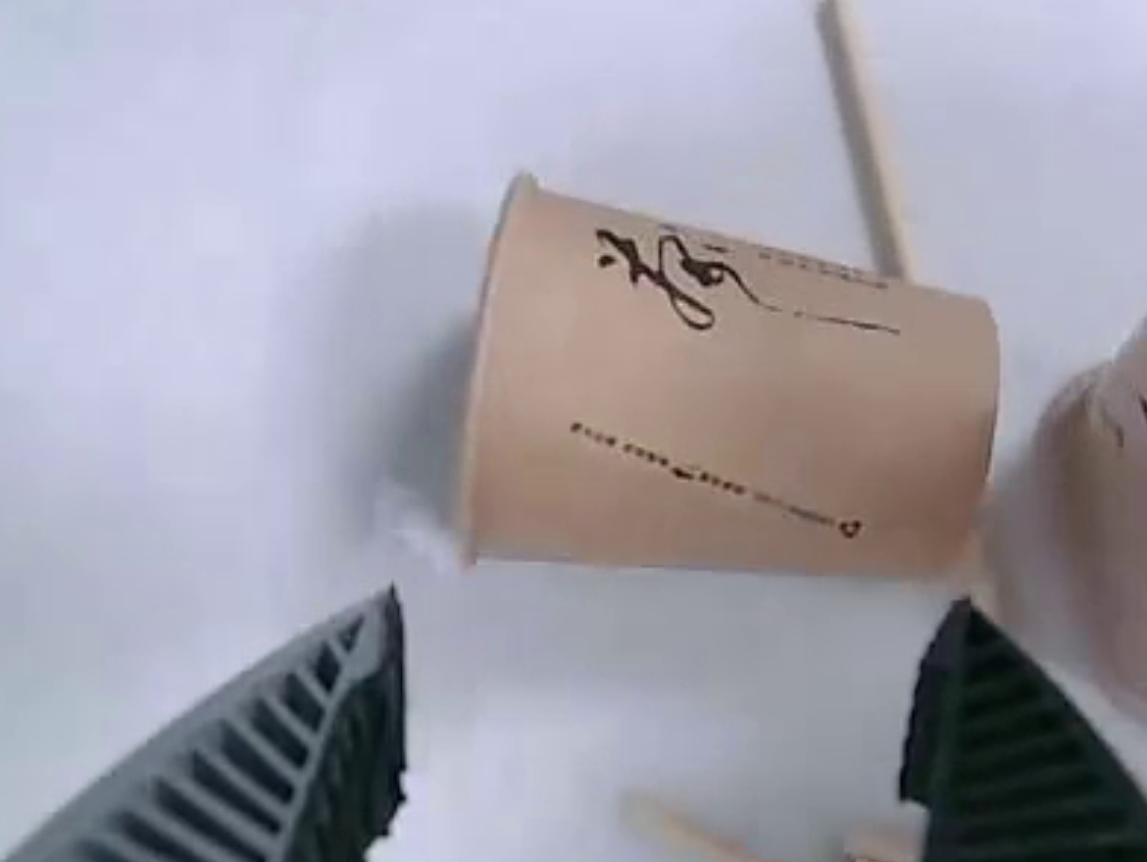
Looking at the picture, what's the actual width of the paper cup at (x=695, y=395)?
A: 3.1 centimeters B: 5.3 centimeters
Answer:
B
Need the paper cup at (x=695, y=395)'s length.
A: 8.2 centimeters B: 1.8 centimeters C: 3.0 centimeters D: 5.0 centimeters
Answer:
A
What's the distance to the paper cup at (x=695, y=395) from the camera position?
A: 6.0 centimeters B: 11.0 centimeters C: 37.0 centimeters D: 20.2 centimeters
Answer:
D
